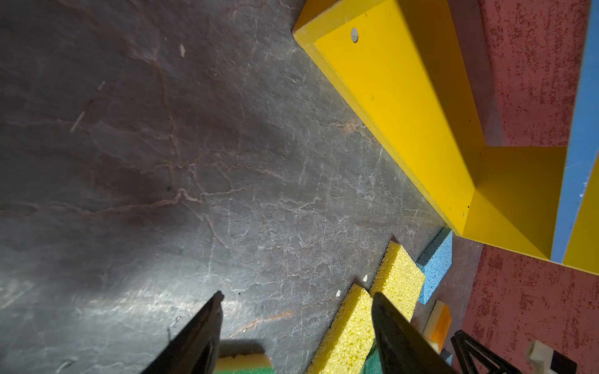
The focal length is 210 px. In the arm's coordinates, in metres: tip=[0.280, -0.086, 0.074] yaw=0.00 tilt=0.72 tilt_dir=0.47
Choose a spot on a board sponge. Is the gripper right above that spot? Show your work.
Board sponge: pixel (346, 344)
Going straight down, the gripper lands at: (235, 251)
Error right in the image ≈ 0.106 m
Error up in the image ≈ -0.121 m
Image right, in the arm's axes = (cos(yaw), sin(yaw)) = (cos(0.00), sin(0.00)) = (1.000, 0.000)
Image up, in the arm's axes = (-sin(yaw), cos(yaw)) = (0.000, 1.000)
Move = error right × image right + error up × image up = 0.106 × (1.000, 0.000) + (-0.121) × (0.000, 1.000) = (0.106, -0.121) m
New position = tip + move = (0.280, -0.086) + (0.106, -0.121) = (0.386, -0.207) m
Length of the move = √(0.106² + (-0.121)²) = 0.161 m
Lined up (within 0.02 m)? 0.161 ≥ 0.02, so no
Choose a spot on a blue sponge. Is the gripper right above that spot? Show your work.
Blue sponge: pixel (433, 262)
Going straight down, the gripper lands at: (235, 251)
Error right in the image ≈ 0.335 m
Error up in the image ≈ -0.113 m
Image right, in the arm's axes = (cos(yaw), sin(yaw)) = (cos(0.00), sin(0.00)) = (1.000, 0.000)
Image up, in the arm's axes = (-sin(yaw), cos(yaw)) = (0.000, 1.000)
Move = error right × image right + error up × image up = 0.335 × (1.000, 0.000) + (-0.113) × (0.000, 1.000) = (0.335, -0.113) m
New position = tip + move = (0.280, -0.086) + (0.335, -0.113) = (0.615, -0.199) m
Length of the move = √(0.335² + (-0.113)²) = 0.354 m
Lined up (within 0.02 m)? 0.354 ≥ 0.02, so no
